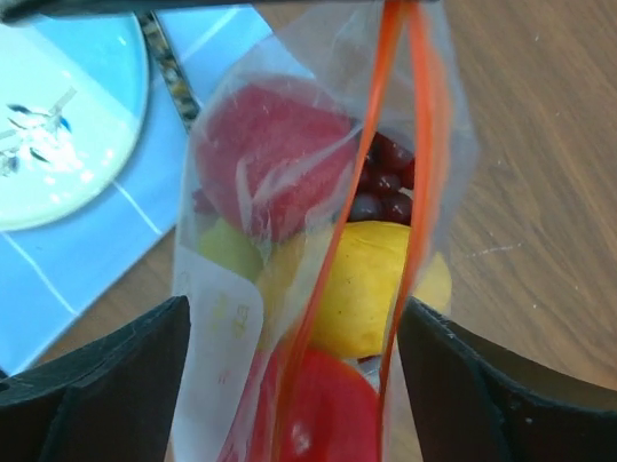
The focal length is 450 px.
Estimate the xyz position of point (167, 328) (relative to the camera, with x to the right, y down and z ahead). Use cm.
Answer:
(-3.8, 2.7, 12.0)

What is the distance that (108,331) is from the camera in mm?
325

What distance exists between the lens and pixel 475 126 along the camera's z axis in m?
0.343

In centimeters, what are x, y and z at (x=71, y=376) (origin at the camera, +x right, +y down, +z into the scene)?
(-4.2, 2.6, 7.7)

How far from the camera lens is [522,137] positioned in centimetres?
34.8

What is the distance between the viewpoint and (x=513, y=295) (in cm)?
35.9

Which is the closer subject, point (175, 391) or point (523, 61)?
point (175, 391)

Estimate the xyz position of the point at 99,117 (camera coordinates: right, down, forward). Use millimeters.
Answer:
(-142, -77, 302)

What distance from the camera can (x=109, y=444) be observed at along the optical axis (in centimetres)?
8.3

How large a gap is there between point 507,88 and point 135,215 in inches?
11.37

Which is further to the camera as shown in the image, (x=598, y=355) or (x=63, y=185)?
(x=598, y=355)

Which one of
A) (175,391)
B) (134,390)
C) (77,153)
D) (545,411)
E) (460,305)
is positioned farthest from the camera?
(460,305)

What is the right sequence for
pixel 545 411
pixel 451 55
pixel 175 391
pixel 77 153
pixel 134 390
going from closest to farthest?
1. pixel 545 411
2. pixel 134 390
3. pixel 175 391
4. pixel 77 153
5. pixel 451 55

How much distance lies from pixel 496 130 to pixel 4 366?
15.81 inches

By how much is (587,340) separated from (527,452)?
1.204ft

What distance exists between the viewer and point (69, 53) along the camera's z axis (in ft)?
0.976

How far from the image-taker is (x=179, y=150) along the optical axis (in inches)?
12.37

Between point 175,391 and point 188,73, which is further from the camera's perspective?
point 188,73

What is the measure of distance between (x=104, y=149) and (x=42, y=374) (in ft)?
0.839

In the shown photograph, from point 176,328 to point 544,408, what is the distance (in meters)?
0.099

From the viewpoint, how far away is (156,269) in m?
0.324

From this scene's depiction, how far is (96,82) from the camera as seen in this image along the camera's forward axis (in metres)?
0.301

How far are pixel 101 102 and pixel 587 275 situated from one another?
1.278 feet
